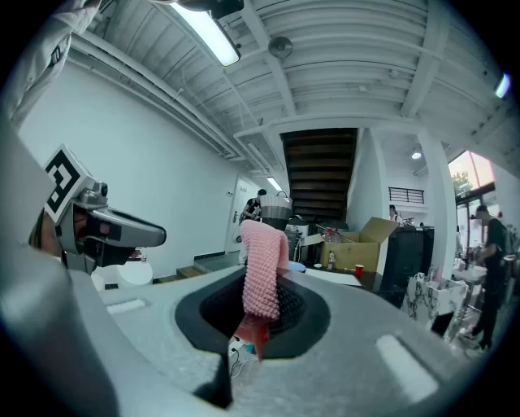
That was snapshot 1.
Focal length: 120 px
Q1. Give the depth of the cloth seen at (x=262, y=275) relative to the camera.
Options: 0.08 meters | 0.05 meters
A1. 0.08 meters

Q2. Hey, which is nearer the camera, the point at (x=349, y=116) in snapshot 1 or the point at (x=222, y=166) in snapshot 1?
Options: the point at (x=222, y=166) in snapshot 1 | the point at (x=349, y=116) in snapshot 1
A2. the point at (x=349, y=116) in snapshot 1

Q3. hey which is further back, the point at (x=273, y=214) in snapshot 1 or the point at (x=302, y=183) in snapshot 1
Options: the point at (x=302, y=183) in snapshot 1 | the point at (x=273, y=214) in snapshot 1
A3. the point at (x=302, y=183) in snapshot 1

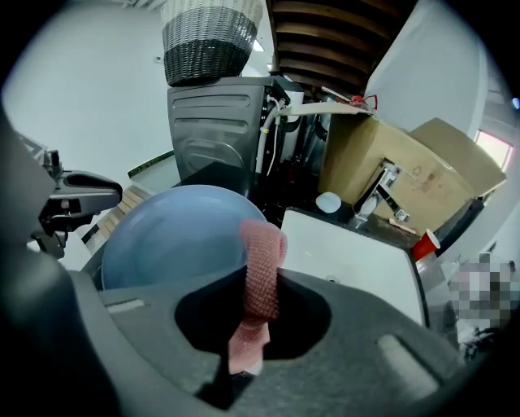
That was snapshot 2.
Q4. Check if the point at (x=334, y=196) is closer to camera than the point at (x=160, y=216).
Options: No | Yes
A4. No

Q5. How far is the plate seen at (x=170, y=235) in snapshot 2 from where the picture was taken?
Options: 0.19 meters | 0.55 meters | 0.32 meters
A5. 0.19 meters

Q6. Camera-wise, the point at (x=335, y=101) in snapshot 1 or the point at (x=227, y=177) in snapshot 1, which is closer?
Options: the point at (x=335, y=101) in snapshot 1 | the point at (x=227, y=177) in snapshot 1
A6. the point at (x=335, y=101) in snapshot 1

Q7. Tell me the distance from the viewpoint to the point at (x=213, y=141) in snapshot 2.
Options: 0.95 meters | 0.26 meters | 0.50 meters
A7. 0.50 meters

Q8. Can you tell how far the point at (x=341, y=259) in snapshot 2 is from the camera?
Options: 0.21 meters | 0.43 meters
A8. 0.21 meters

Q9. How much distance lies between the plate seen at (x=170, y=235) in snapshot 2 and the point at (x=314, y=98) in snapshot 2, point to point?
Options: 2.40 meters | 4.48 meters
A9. 2.40 meters

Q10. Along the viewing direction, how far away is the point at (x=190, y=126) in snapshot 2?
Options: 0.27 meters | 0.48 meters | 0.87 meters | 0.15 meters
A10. 0.48 meters

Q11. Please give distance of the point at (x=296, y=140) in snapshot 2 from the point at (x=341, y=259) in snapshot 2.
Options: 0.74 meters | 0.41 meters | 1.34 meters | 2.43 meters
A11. 1.34 meters

